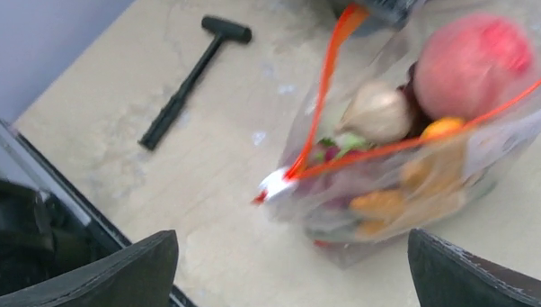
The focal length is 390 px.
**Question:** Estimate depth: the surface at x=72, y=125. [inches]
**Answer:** 21.8 inches.

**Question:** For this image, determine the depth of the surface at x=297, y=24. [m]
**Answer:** 0.517 metres.

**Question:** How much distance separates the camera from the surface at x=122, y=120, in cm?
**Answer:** 53.2 centimetres.

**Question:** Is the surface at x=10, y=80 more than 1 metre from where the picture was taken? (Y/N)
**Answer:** N.

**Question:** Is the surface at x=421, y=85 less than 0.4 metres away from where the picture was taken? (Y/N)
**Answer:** Y.

